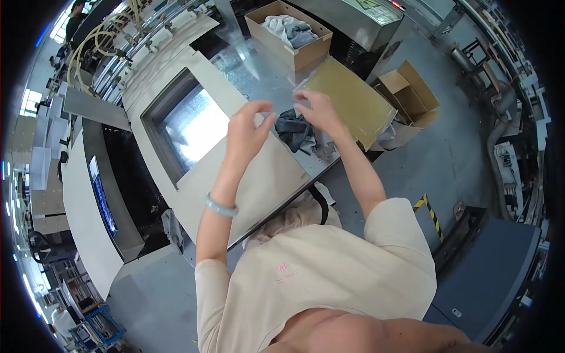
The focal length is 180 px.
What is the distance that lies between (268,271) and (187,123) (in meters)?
0.519

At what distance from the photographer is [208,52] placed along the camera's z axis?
1.763 ft

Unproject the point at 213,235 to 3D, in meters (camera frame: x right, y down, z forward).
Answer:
(-0.125, 0.105, 0.311)

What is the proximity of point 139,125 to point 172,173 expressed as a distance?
0.227 meters

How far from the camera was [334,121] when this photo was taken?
35.1cm

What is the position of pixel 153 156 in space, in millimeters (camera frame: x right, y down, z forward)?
(-384, -70, 445)

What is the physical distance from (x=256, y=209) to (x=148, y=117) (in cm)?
53.4

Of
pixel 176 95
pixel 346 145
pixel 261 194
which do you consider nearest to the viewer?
pixel 346 145

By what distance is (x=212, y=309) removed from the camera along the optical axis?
0.206 m

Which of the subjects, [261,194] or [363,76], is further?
[363,76]

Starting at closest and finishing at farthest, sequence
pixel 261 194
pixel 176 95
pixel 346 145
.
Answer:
pixel 346 145 → pixel 261 194 → pixel 176 95

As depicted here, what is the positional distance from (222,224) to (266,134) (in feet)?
0.605

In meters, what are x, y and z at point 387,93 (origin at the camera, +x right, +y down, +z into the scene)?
(0.537, -0.431, 0.720)

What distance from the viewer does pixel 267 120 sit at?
1.029 feet

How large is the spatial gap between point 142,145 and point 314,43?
2.020ft

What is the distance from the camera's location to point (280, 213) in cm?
53.1

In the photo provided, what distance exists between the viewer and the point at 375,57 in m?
0.460

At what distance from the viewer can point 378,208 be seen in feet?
1.062

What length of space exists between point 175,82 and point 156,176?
1.075 ft

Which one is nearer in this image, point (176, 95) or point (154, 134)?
point (154, 134)

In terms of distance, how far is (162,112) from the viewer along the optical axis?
1.862 feet

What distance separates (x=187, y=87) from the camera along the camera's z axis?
1.805 ft

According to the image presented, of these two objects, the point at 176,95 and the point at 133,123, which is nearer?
the point at 133,123
